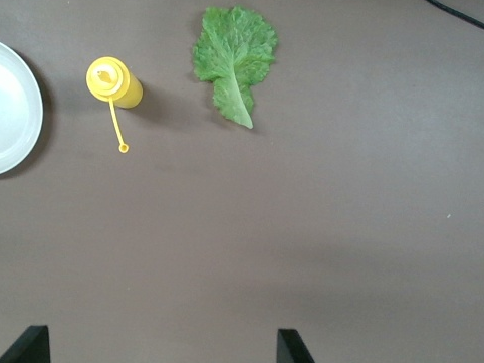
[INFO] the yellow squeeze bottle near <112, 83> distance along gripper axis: 27.6 cm
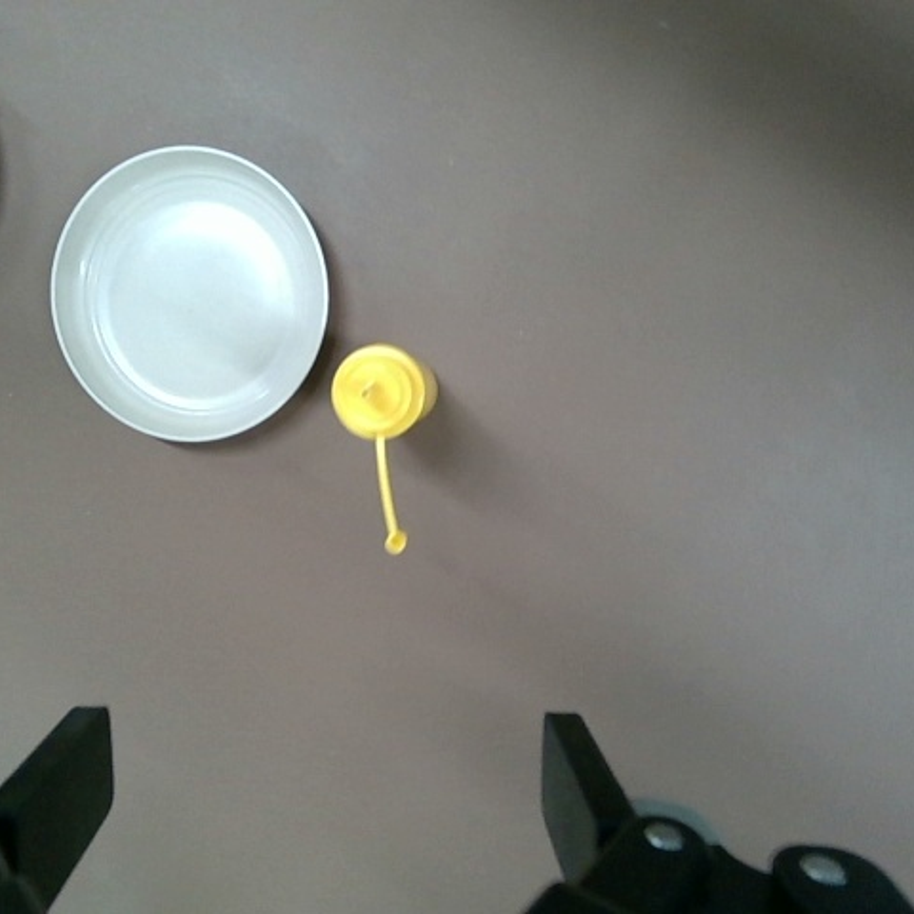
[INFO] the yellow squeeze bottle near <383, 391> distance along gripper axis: 21.0 cm
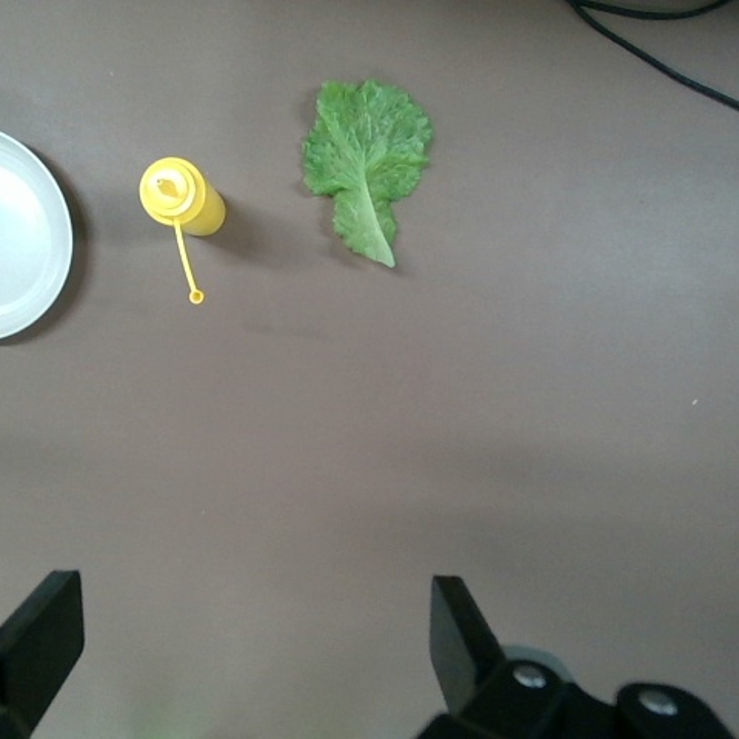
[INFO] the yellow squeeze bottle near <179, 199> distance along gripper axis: 27.6 cm
